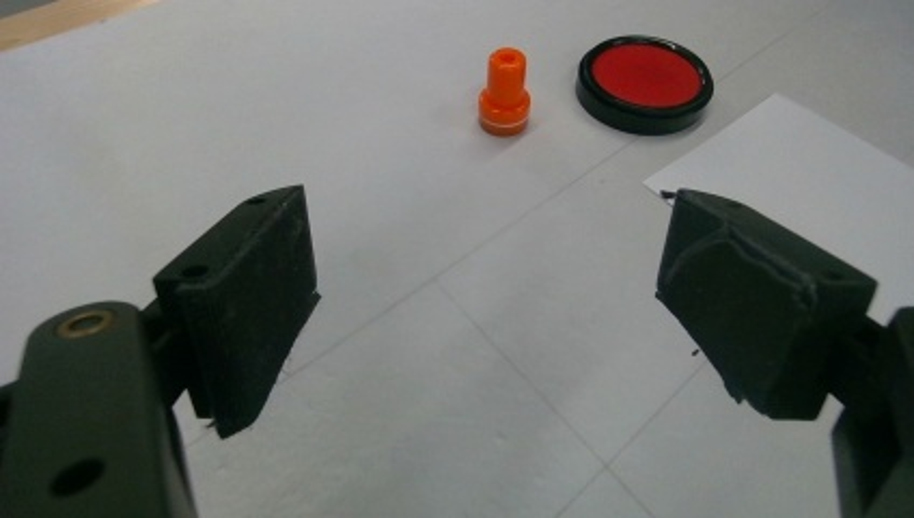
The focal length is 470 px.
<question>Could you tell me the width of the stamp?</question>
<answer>2.2 centimeters.</answer>
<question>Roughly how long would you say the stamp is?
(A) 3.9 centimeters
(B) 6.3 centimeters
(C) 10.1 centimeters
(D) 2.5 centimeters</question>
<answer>A</answer>
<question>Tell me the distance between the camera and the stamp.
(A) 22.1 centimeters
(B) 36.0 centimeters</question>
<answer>A</answer>
